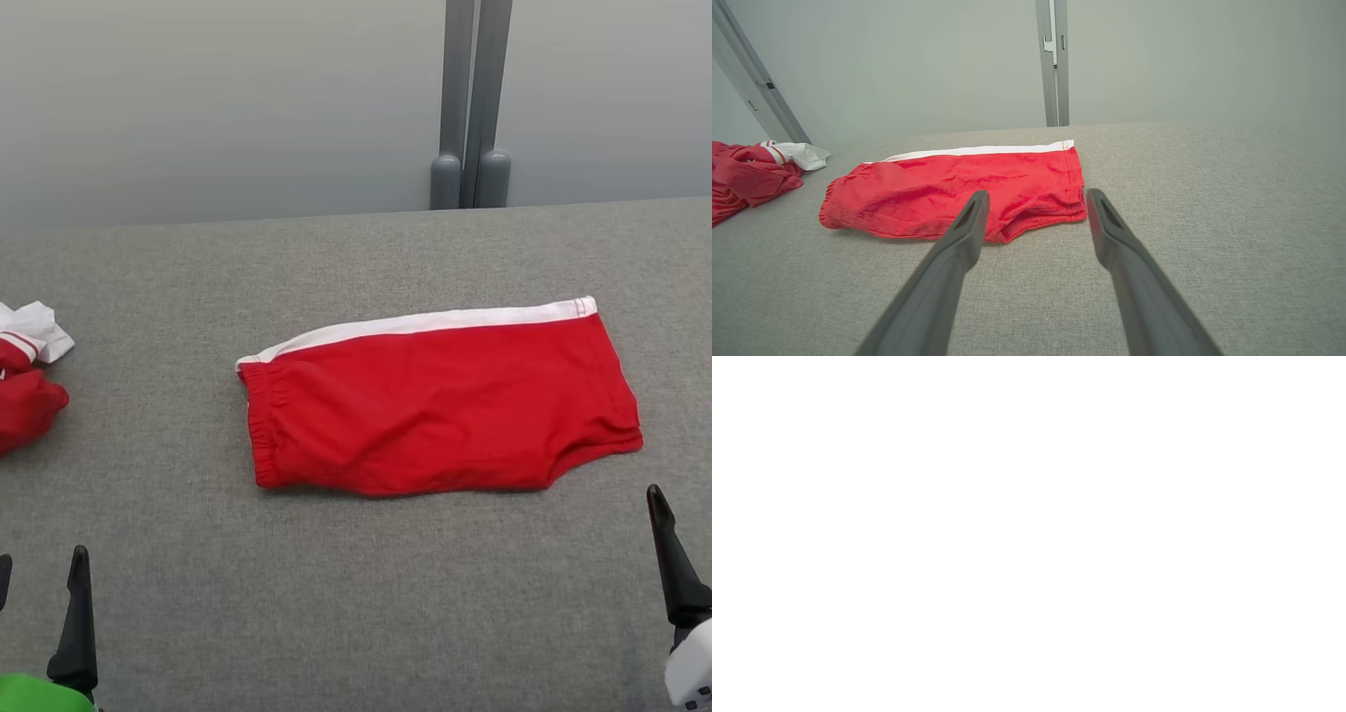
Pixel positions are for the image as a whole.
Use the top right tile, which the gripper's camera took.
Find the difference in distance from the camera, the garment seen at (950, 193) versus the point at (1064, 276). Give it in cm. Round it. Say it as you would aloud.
seven centimetres
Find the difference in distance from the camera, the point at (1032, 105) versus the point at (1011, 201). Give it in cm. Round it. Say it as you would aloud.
fifty-two centimetres
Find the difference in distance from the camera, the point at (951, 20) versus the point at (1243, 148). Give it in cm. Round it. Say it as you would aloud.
thirty-two centimetres
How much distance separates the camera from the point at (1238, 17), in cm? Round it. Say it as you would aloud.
fifty-eight centimetres
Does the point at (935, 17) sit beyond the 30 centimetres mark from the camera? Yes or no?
yes
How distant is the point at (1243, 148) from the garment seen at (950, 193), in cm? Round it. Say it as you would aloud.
forty-two centimetres
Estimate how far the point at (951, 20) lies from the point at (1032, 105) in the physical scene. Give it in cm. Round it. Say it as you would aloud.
thirty-three centimetres
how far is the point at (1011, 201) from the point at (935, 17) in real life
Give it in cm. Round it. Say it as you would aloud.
sixty-eight centimetres
